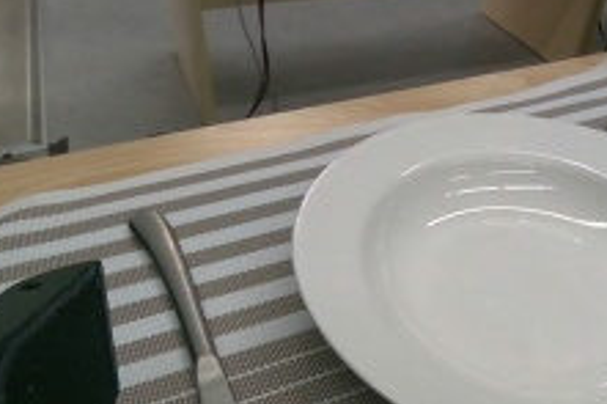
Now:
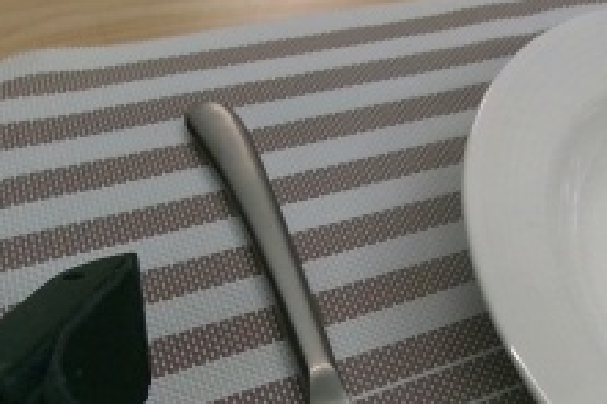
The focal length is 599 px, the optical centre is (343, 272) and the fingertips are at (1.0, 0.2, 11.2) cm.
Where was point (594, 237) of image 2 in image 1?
[402, 267]
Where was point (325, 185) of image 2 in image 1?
[223, 254]
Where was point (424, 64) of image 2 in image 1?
[301, 177]
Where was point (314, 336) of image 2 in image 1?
[204, 342]
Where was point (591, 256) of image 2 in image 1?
[401, 278]
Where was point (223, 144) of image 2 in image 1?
[153, 235]
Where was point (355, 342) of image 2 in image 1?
[235, 345]
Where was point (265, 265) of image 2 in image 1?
[175, 303]
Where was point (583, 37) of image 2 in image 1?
[384, 141]
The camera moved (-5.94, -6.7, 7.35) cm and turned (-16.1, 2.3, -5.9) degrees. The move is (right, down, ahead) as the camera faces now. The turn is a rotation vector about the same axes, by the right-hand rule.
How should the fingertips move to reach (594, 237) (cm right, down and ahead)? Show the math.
Match in image 1: (402, 267)
Lens distortion: small
Corrected for the turn = (402, 267) rotated by (16.1, -2.3, 5.9) degrees = (389, 99)
Parallax in x = 389 − 594 = -205 px
Pixels from centre = 389 − 343 = 46 px
Depth = (focal length × move right − pixels from centre × move ahead) / parallax = (599 × (-5.94) − 46 × 7.35) / (-205) = (-3558.06 − 338.1) / (-205) = -3896.16 / (-205) = 19.0 cm
Right of the camera = (x − centre x) × depth / focal length = (594 − 343) × 19.0 / 599 = 8.0 cm
Down from the camera = (y − centre y) × depth / focal length = (237 − 272) × 19.0 / 599 = -1.1 cm
From the fingertips = (right, down, depth) − fingertips = (8.0, -1.1, 19.0) − (1.0, 0.2, 11.2) = (7.0, -1.3, 7.8) cm
If I closed now, would that point be between the fingertips? no
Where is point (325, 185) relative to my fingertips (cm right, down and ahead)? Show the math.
Match in image 1: (223, 254)
Lens distortion: small
Corrected for the turn = (223, 254) rotated by (16.1, -2.3, 5.9) degrees = (202, 64)
Parallax in x = 202 − 325 = -123 px
Pixels from centre = 202 − 343 = -141 px
Depth = (focal length × move right − pixels from centre × move ahead) / parallax = (599 × (-5.94) − (-141) × 7.35) / (-123) = (-3558.06 − (-1036.35)) / (-123) = -2521.71 / (-123) = 20.5 cm
Right of the camera = (x − centre x) × depth / focal length = (325 − 343) × 20.5 / 599 = -0.6 cm
Down from the camera = (y − centre y) × depth / focal length = (185 − 272) × 20.5 / 599 = -3.0 cm
From the fingertips = (right, down, depth) − fingertips = (-0.6, -3.0, 20.5) − (1.0, 0.2, 11.2) = (-1.6, -3.2, 9.3) cm
If I closed now, would that point be between the fingertips? no
